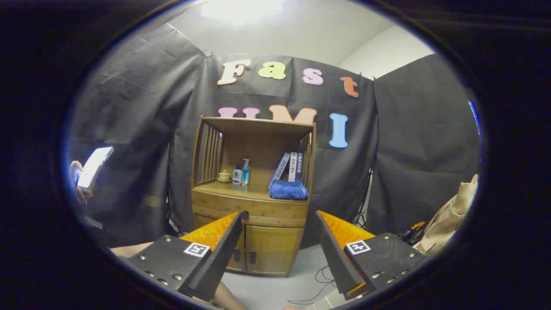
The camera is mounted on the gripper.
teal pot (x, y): Not in view
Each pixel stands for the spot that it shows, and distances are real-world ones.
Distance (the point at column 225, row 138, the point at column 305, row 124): 611 mm
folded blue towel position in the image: column 288, row 190
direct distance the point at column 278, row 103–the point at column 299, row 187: 749 mm
